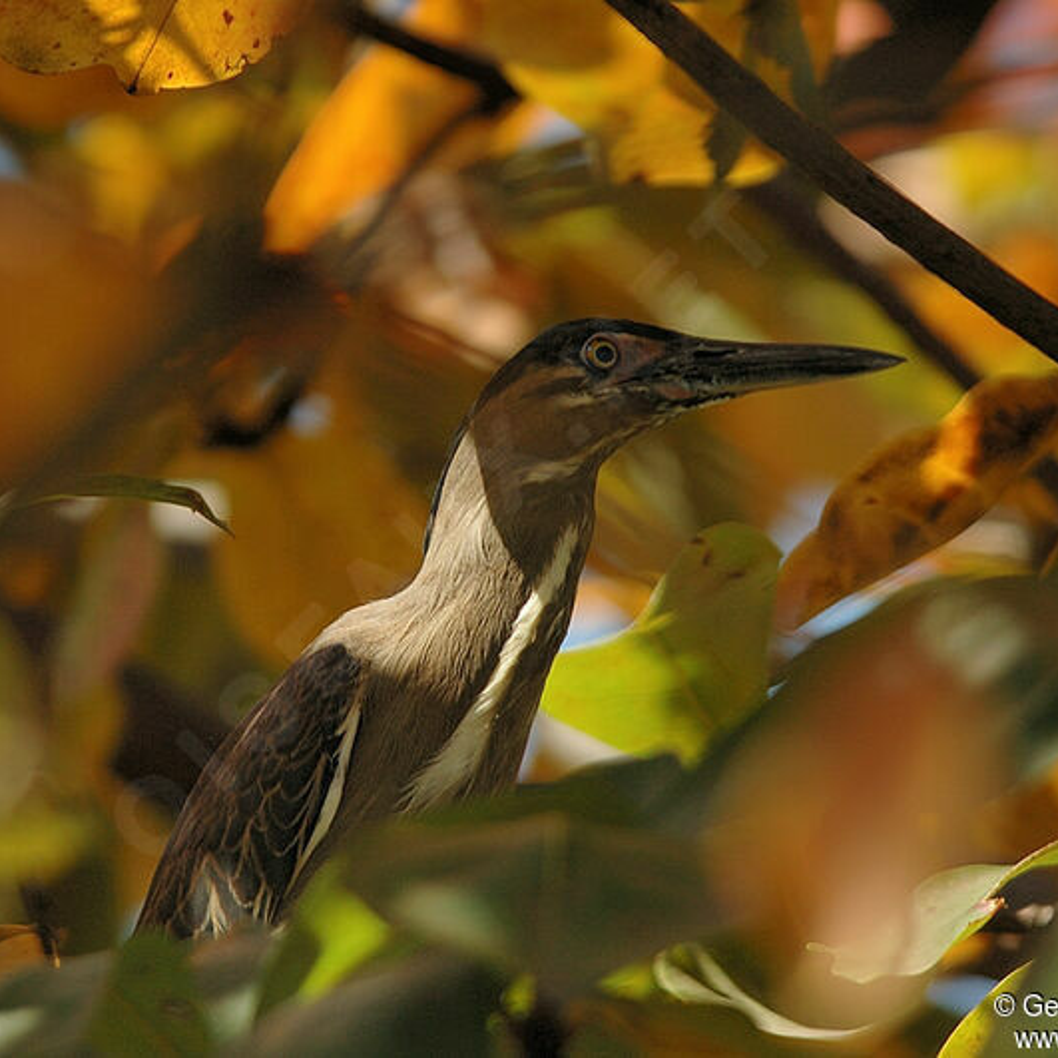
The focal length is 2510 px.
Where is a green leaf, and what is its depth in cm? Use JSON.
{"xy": [534, 893], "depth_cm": 57.3}
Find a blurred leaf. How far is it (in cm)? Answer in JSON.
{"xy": [895, 766], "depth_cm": 52.2}
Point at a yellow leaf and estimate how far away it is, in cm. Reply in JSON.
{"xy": [923, 491], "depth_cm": 82.4}
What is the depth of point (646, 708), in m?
0.832
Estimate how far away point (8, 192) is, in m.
0.893
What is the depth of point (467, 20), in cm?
95.2
